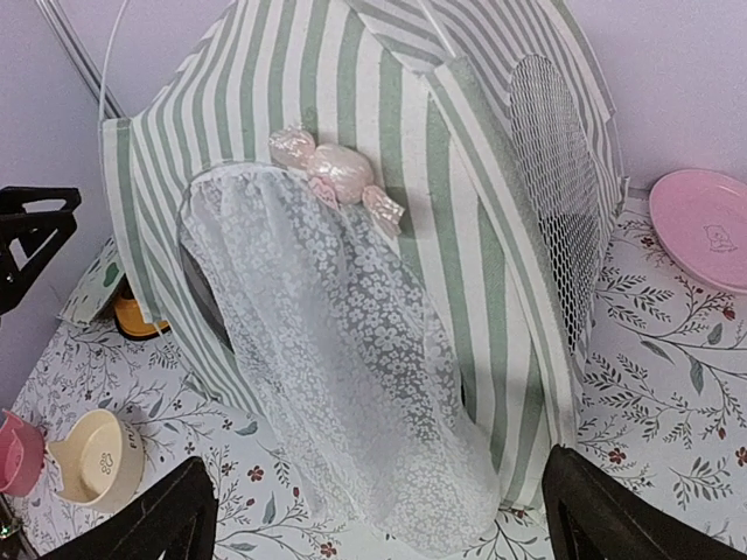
the striped fabric at <356, 70> left/right from fingers:
left: 8 mm
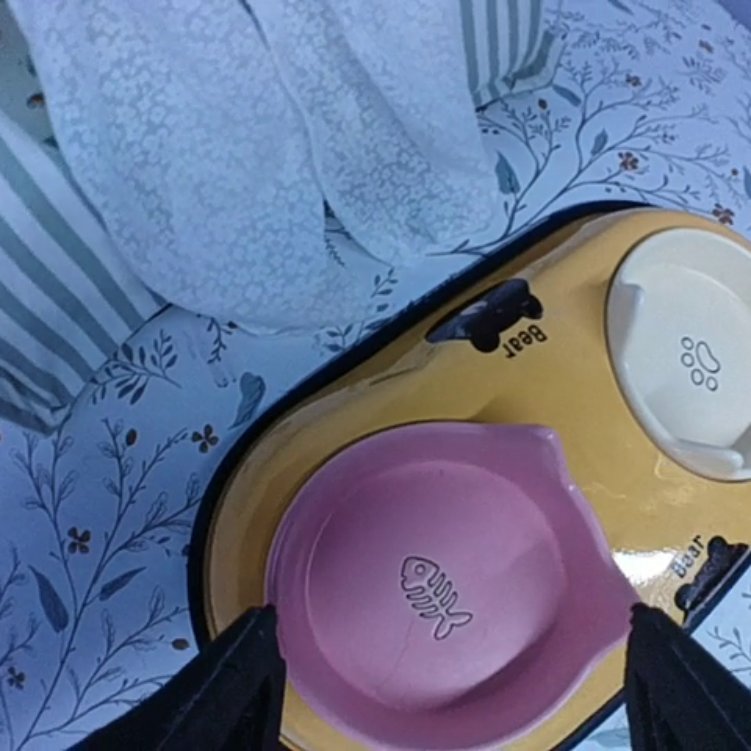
the striped fabric at <47, 301> left/right from fingers:
left: 163 mm
